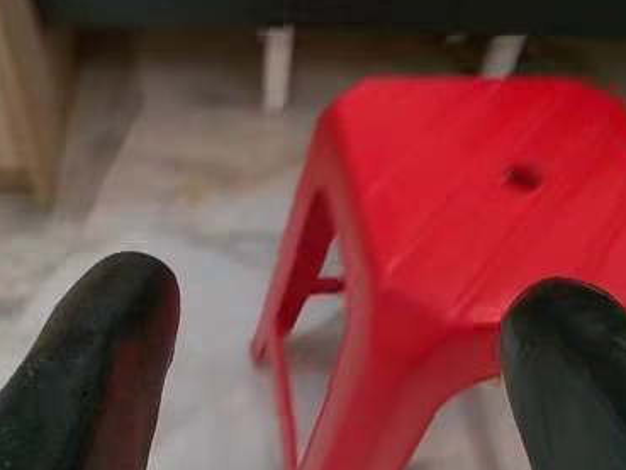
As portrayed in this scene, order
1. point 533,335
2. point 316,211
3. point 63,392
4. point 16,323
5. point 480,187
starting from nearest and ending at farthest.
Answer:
1. point 63,392
2. point 533,335
3. point 480,187
4. point 316,211
5. point 16,323

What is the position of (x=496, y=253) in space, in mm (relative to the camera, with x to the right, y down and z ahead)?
(126, 13, 486)

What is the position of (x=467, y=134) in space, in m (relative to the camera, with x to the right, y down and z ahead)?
(0.126, -0.082, 0.581)

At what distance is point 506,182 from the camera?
0.543m

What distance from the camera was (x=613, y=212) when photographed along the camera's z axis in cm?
53.0

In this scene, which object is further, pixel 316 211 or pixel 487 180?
pixel 316 211

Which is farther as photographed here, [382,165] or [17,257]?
[17,257]

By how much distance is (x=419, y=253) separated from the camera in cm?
48.0

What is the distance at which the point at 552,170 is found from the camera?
55.9 centimetres

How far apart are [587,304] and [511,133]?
0.523 metres

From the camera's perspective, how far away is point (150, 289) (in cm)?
9.0

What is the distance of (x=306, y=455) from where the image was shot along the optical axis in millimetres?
622

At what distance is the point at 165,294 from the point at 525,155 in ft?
1.693

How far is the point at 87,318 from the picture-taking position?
0.255 ft

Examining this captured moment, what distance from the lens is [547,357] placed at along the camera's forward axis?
0.090 metres

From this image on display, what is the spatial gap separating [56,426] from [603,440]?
0.055m

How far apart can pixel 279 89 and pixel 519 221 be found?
2.798 feet

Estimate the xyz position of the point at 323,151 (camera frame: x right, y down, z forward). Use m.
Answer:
(0.008, -0.073, 0.620)

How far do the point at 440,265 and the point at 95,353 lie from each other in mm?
416

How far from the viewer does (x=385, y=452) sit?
1.732 feet

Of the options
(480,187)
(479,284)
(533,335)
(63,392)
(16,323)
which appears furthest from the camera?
(16,323)

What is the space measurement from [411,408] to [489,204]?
0.528 ft

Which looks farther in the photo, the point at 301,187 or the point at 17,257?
the point at 17,257
